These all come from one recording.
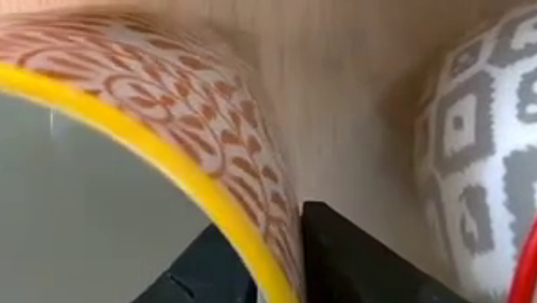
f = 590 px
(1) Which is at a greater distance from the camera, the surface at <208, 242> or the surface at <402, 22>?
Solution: the surface at <402, 22>
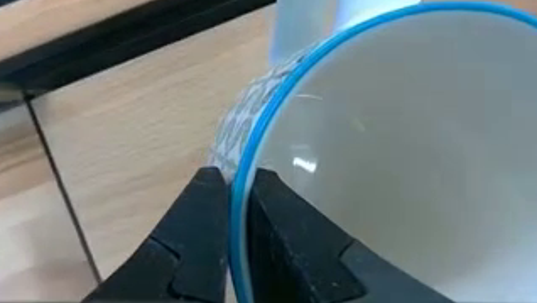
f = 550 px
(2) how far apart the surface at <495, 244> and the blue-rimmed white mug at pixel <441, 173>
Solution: 1.9 cm
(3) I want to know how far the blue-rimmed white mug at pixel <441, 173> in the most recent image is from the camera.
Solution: 13.2 cm
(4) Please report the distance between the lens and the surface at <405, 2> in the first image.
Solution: 15.9 cm
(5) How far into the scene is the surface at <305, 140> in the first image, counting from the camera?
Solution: 17.0 cm
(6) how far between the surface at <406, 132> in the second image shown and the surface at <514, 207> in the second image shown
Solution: 2.7 cm
